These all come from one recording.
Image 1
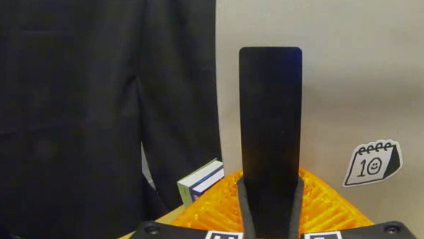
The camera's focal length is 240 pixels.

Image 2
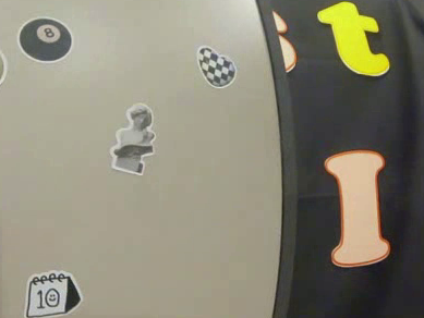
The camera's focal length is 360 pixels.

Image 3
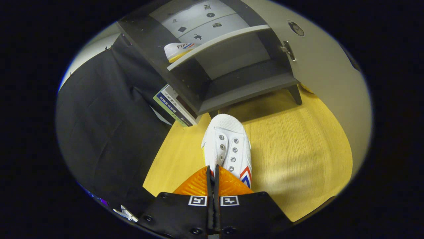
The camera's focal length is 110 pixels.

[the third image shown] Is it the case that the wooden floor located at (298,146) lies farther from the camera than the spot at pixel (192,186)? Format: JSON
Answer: {"answer": true}
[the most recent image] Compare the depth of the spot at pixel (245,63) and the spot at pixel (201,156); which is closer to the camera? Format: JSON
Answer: {"answer": "spot at pixel (201,156)"}
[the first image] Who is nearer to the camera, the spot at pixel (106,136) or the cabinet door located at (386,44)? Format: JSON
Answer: {"answer": "cabinet door located at (386,44)"}
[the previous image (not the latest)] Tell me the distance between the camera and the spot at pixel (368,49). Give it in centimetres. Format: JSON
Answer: {"answer_cm": 99.3}
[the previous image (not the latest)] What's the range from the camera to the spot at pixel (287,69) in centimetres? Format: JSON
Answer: {"answer_cm": 95.4}
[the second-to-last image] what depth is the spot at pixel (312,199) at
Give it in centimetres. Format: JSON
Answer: {"answer_cm": 87.1}
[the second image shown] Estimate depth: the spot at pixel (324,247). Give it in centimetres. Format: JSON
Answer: {"answer_cm": 84.5}
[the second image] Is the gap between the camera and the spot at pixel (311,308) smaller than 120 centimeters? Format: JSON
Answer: {"answer": true}
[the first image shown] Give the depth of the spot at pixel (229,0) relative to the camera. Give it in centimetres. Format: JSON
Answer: {"answer_cm": 12.9}
